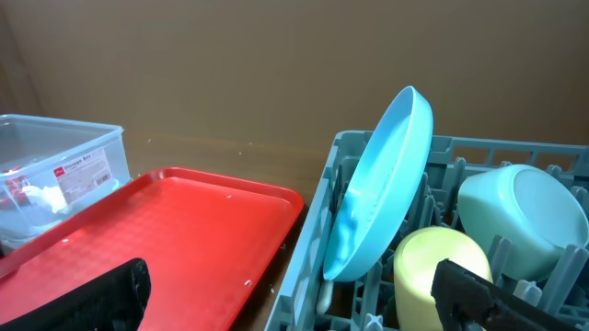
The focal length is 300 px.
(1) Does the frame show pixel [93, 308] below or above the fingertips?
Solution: below
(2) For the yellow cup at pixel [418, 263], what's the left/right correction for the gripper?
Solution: right 3.3 inches
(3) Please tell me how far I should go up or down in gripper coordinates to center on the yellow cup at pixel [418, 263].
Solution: down 2.9 inches
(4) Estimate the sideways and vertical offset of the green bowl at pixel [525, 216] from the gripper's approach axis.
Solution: right 8.2 inches, then down 3.2 inches
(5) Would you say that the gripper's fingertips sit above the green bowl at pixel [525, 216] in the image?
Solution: no
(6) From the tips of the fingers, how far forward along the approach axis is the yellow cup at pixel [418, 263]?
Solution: 3.3 inches
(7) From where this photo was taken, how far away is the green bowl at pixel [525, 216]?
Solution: 10.4 inches
